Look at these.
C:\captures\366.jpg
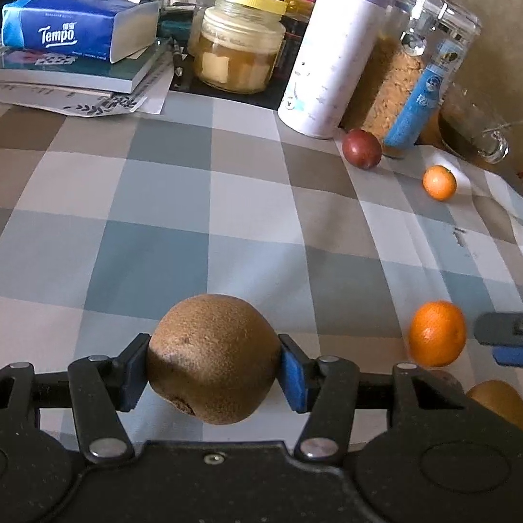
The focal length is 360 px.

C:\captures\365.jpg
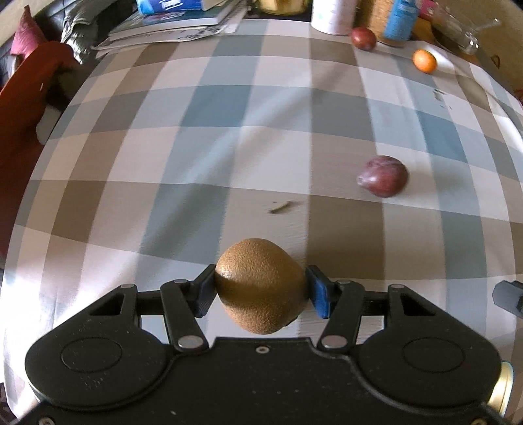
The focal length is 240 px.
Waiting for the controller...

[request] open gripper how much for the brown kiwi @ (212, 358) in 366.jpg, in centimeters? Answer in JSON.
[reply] {"result_cm": 4.8}
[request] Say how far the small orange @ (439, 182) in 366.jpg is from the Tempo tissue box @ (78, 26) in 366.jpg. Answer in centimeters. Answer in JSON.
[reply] {"result_cm": 39.9}
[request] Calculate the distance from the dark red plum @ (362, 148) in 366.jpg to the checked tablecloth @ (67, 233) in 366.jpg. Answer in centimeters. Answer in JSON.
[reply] {"result_cm": 25.7}
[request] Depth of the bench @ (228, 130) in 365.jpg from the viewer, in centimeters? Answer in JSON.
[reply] {"result_cm": 21.9}
